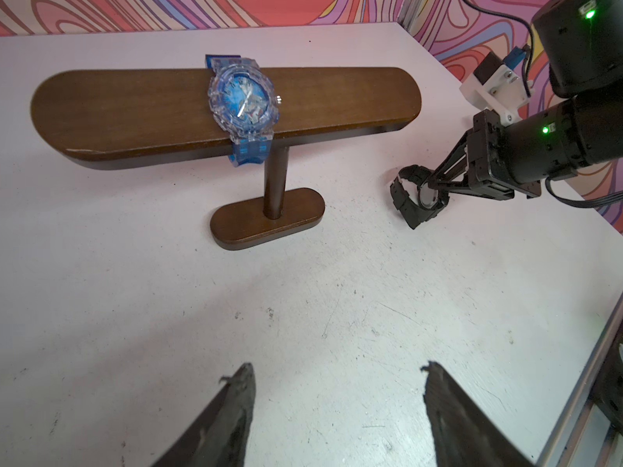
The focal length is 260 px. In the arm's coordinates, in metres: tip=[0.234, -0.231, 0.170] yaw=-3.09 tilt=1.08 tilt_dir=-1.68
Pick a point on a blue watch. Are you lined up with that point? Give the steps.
Blue watch: at (244, 102)
Where the gripper would land, going straight down: (285, 400)
Gap right in the picture ≈ -0.056 m
Gap up in the picture ≈ 0.128 m
Picture right, in the arm's axes = (cos(yaw), sin(yaw)) = (cos(-3.09), sin(-3.09)) = (-0.999, -0.052)
Picture up, in the arm's axes = (-sin(yaw), cos(yaw)) = (0.052, -0.999)
Move = gap right * picture right + gap up * picture up = -0.056 * (-0.999, -0.052) + 0.128 * (0.052, -0.999) = (0.063, -0.125) m
Goal = tip + move = (0.234, -0.231) + (0.063, -0.125) = (0.297, -0.356) m
Length of the move = sqrt(0.063^2 + (-0.125)^2) = 0.140 m
Lined up (within 0.02 m)? 0.140 >= 0.02, so no
